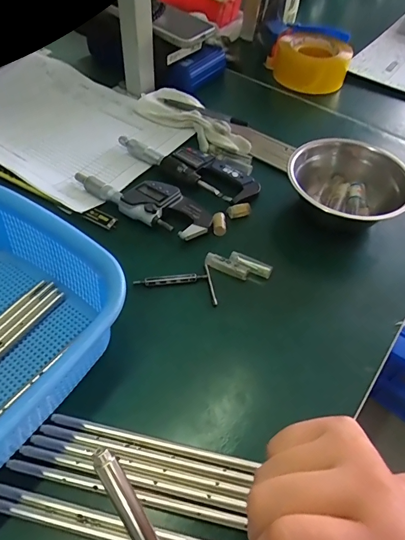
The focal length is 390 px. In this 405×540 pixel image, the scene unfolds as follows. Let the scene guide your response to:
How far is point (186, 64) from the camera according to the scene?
1.799ft

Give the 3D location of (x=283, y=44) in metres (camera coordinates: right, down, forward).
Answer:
(0.120, -0.334, 0.575)

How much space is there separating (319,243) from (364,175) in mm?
96

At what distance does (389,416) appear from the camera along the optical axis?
102.9cm

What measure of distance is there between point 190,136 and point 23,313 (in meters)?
0.300

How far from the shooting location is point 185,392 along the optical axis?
12.21 inches

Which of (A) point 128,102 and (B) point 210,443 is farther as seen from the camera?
(A) point 128,102

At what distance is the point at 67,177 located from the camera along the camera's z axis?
442 millimetres

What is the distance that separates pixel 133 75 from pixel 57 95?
0.387 feet

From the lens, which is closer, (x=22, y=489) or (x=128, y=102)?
(x=22, y=489)

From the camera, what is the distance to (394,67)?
2.005 ft

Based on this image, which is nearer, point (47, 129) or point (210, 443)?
point (210, 443)

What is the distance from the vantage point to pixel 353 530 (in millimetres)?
132

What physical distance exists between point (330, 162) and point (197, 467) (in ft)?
1.088

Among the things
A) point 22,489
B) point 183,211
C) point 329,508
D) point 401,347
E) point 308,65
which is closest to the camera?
point 329,508

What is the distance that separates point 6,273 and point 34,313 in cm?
6.0

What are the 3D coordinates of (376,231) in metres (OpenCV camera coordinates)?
(0.191, -0.042, 0.426)

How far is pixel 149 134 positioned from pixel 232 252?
224 mm

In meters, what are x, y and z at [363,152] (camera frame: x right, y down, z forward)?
(0.173, -0.126, 0.416)

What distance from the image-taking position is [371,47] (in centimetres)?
67.0

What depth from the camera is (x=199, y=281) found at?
1.206 feet

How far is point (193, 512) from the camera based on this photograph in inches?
9.84

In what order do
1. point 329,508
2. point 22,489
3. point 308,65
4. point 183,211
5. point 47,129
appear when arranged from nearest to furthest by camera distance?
1. point 329,508
2. point 22,489
3. point 183,211
4. point 47,129
5. point 308,65
